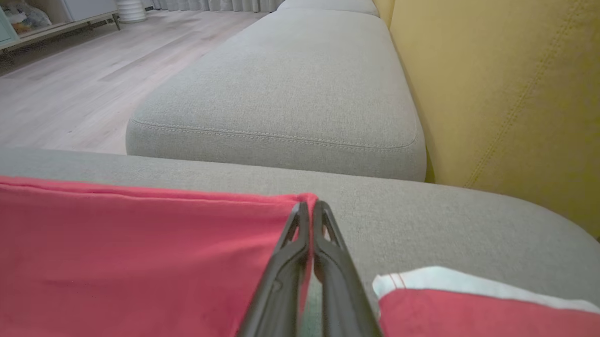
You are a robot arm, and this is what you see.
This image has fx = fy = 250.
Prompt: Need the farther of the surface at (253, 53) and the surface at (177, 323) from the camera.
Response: the surface at (253, 53)

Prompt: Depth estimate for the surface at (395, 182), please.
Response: about 29.5 centimetres

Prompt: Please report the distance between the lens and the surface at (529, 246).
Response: about 21.4 centimetres

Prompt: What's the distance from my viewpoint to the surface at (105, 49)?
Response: about 198.4 centimetres

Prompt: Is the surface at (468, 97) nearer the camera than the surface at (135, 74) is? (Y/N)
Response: Y

